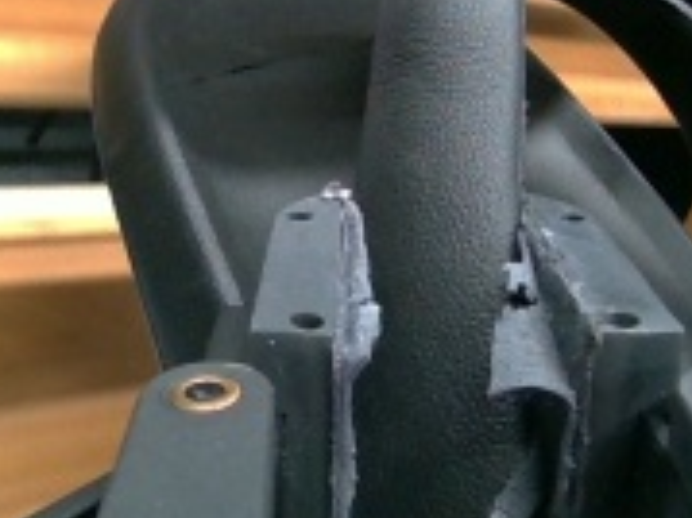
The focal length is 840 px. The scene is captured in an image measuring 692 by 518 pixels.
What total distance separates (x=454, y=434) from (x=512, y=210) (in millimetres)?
31

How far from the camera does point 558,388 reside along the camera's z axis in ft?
0.274

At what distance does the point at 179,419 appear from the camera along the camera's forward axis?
0.068 m

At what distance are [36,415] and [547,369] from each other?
320 millimetres

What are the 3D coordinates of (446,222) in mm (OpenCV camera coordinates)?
(12, -5, 102)

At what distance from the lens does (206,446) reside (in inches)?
2.56

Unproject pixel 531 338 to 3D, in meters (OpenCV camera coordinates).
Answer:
(0.020, 0.008, 0.090)

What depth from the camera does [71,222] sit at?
1.621 feet

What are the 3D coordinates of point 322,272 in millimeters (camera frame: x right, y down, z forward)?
(-2, 1, 88)

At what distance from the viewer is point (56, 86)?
0.209 metres

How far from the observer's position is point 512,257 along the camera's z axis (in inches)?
4.03

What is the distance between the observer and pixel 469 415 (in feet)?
0.299

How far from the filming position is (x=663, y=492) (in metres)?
0.076

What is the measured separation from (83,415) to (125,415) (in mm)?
18

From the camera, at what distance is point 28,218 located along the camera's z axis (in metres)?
0.489
